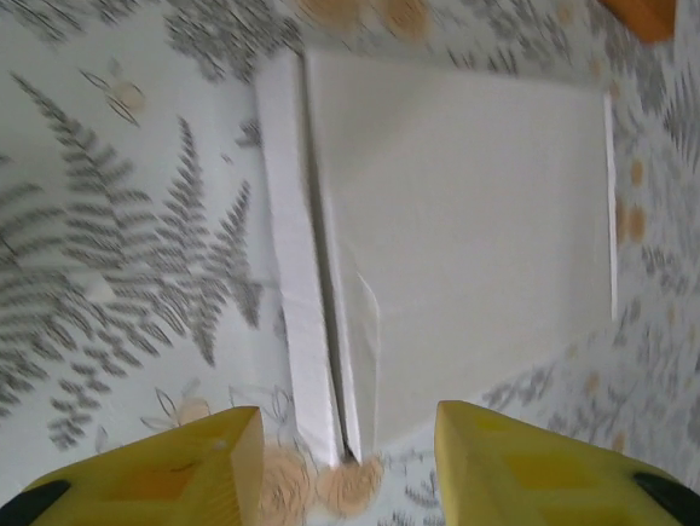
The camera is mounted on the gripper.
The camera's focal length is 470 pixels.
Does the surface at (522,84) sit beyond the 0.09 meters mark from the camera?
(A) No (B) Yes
B
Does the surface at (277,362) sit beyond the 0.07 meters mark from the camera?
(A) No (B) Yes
B
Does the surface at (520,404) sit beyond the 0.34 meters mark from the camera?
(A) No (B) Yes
A
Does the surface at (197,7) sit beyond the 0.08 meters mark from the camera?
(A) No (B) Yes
B
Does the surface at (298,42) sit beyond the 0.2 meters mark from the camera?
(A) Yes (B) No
B
